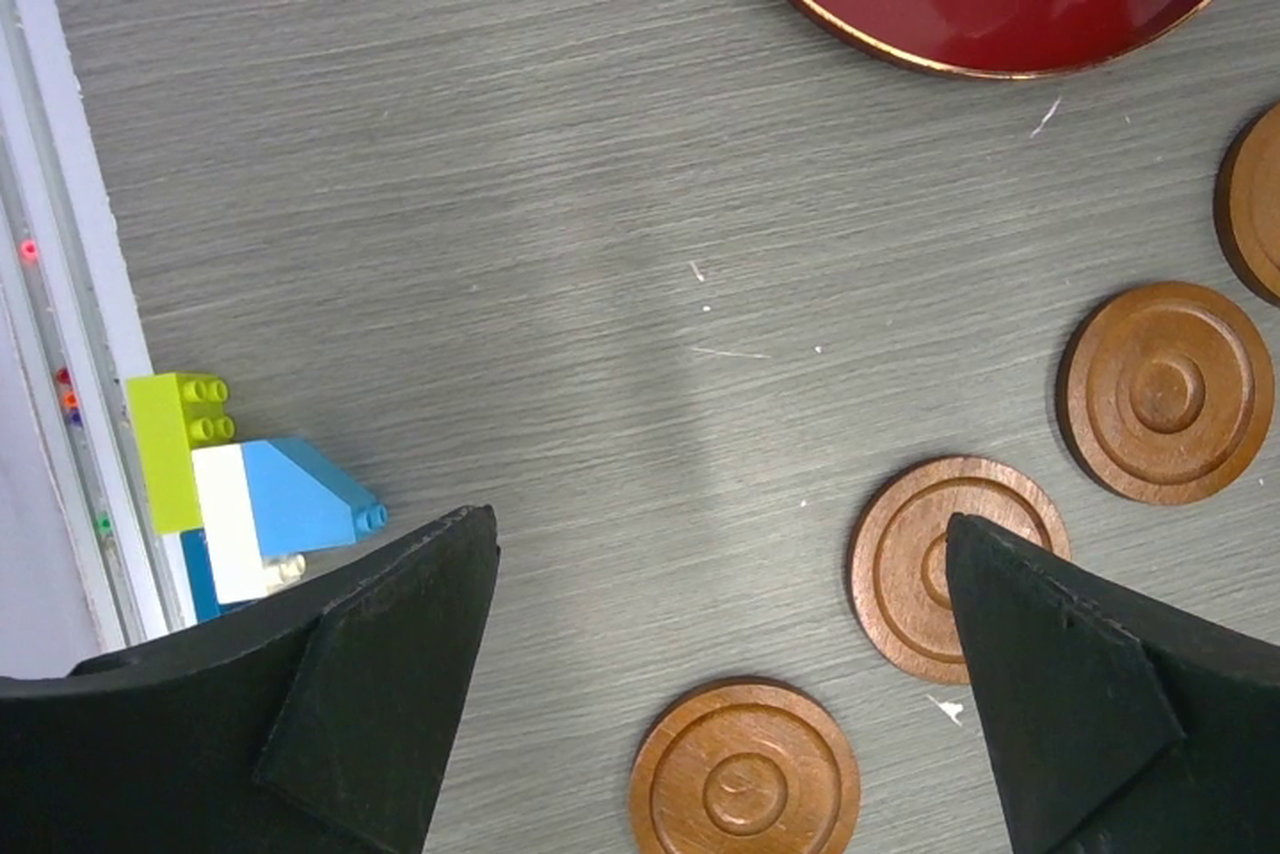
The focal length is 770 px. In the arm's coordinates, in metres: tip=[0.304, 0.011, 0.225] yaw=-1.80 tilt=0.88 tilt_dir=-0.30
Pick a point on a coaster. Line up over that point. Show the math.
Coaster: pixel (1168, 381)
Where the gripper would land: (684, 473)
Error right in the picture ≈ 0.238 m
Error up in the picture ≈ 0.044 m
Picture right, in the arm's axes = (cos(yaw), sin(yaw)) = (cos(-1.80), sin(-1.80)) = (-0.227, -0.974)
Picture up, in the arm's axes = (-sin(yaw), cos(yaw)) = (0.974, -0.227)
Move = error right × picture right + error up × picture up = 0.238 × (-0.227, -0.974) + 0.044 × (0.974, -0.227) = (-0.011, -0.242) m
New position = tip + move = (0.304, 0.011) + (-0.011, -0.242) = (0.293, -0.231) m
Distance to move = √((-0.011)² + (-0.242)²) = 0.242 m
Already lined up (within 0.02 m)? 0.242 ≥ 0.02, so no
